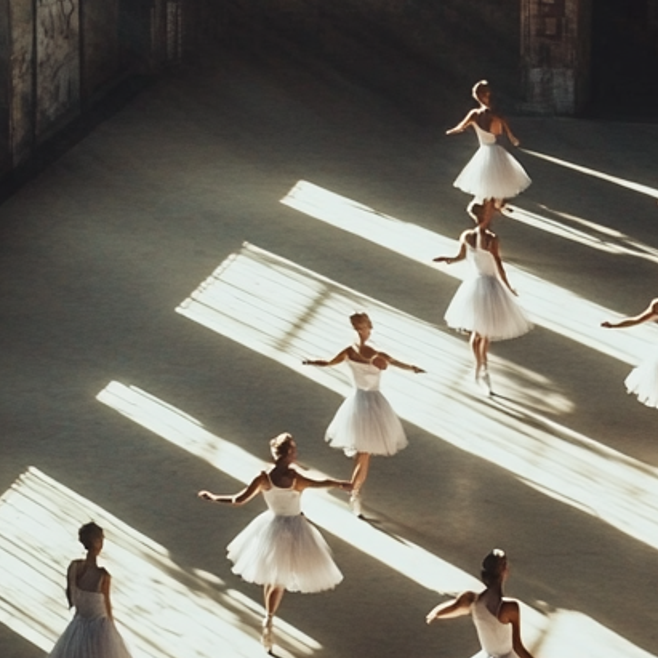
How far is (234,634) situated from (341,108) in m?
12.8

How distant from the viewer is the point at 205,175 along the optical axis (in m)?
26.6

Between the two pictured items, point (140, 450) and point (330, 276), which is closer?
point (140, 450)

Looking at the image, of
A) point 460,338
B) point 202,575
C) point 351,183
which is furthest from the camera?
point 351,183

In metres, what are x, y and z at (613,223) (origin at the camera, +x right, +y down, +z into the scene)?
(2.78, -1.03, 25.36)

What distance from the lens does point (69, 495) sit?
19018 mm

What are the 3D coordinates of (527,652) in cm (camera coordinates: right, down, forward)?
(111, 180, 1472)

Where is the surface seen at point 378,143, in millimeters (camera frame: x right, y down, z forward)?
(530, -1979, 27709)

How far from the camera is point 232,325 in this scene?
22.4 meters

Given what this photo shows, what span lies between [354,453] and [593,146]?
9.36 meters

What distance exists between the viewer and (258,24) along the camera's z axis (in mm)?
30948

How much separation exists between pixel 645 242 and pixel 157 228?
4663 mm

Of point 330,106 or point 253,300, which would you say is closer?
point 253,300

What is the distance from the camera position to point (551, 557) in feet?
59.7

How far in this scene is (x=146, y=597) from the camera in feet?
57.4

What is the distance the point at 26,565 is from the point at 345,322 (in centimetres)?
545

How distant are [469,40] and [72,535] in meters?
13.4

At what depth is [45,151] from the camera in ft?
88.7

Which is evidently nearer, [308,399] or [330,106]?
[308,399]

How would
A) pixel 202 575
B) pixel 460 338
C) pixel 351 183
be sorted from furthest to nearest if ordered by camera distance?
pixel 351 183 > pixel 460 338 > pixel 202 575

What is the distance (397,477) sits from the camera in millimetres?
19565

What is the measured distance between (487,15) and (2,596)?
570 inches

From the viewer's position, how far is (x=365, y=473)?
19045mm
